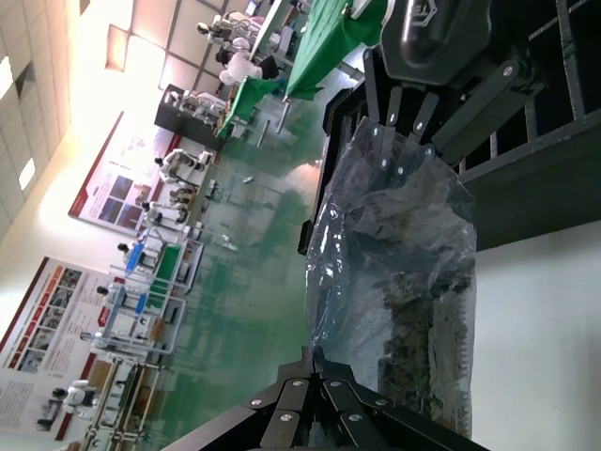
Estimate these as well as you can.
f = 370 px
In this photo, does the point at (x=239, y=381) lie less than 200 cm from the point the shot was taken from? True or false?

false

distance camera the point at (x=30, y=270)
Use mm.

Estimated at 6553 mm.

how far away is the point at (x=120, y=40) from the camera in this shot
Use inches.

The camera is 299.5 in from the point at (x=120, y=40).

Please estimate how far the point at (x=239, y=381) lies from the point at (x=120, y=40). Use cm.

Around 750.1 cm, point to point.

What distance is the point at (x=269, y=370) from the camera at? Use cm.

Roughly 281.4 cm from the viewpoint.

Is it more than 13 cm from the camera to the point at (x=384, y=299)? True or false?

true

